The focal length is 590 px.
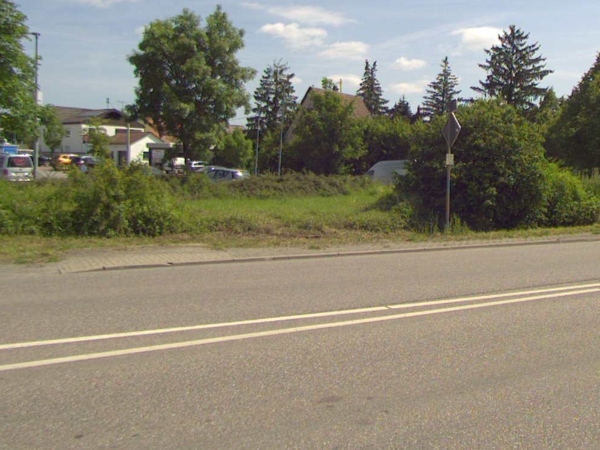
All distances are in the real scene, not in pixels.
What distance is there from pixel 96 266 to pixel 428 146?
14806mm

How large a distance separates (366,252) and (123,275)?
4330mm

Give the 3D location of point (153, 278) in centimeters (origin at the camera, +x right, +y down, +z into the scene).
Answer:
(-195, 68, 827)

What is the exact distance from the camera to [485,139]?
1972cm

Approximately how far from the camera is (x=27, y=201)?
567 inches

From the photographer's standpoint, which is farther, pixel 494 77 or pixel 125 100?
pixel 494 77

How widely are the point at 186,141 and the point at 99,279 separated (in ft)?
64.9

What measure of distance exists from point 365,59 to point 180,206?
2281 inches

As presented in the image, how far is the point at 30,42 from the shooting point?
21.9 metres

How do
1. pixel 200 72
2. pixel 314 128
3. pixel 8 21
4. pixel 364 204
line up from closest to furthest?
pixel 8 21
pixel 364 204
pixel 200 72
pixel 314 128

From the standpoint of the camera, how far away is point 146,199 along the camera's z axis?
1556cm

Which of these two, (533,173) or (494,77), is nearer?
(533,173)

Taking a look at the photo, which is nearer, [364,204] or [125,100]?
[364,204]

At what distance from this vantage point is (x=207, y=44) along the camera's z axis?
2560 centimetres

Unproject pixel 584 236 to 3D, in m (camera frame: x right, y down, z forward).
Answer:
(6.92, 0.28, 13.86)

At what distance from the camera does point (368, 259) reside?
10.1 meters

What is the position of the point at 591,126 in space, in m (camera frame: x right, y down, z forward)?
(16.36, -5.27, 31.60)

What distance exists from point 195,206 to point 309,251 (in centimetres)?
871

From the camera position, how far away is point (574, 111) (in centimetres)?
3635

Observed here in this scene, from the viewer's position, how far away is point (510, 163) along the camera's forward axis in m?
19.6

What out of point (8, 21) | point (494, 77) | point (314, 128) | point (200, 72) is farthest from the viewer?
point (494, 77)

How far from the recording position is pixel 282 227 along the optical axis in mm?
16825

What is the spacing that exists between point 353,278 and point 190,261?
8.90 feet
